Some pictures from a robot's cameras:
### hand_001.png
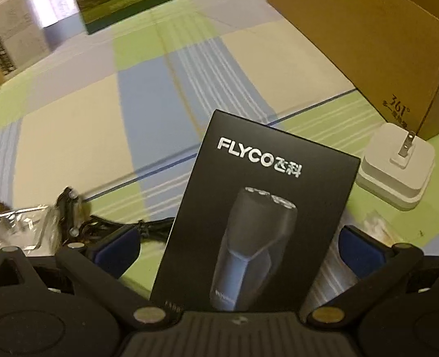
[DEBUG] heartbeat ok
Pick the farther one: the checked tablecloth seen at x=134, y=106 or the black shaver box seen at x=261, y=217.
checked tablecloth
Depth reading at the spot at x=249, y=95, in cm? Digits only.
31.7
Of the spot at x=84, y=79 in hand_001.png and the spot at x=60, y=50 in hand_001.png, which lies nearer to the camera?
spot at x=84, y=79 in hand_001.png
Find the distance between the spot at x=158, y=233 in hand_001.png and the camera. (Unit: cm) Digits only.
23.1
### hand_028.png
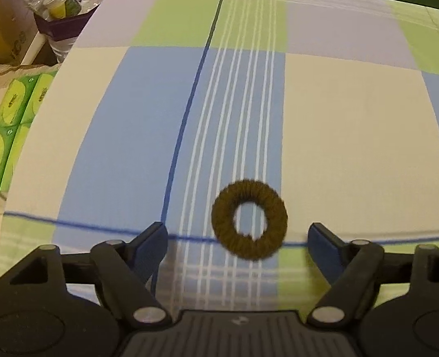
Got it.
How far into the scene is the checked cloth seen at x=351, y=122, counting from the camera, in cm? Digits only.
22.2
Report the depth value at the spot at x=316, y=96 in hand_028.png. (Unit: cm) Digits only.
23.4
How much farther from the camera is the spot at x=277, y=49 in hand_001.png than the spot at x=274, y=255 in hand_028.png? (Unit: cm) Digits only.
17.7
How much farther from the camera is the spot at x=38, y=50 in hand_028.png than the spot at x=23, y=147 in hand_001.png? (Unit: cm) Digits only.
48.0
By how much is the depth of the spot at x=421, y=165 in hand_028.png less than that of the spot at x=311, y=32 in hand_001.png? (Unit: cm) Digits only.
14.4
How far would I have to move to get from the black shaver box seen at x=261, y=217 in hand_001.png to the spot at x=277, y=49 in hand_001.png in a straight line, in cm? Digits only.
28.3
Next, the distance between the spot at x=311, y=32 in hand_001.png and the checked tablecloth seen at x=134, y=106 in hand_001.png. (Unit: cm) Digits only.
24.0
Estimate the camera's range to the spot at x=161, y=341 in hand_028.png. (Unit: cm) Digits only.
5.5
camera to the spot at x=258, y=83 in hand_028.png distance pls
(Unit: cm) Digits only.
24.1
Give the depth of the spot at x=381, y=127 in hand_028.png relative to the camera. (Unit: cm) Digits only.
21.9
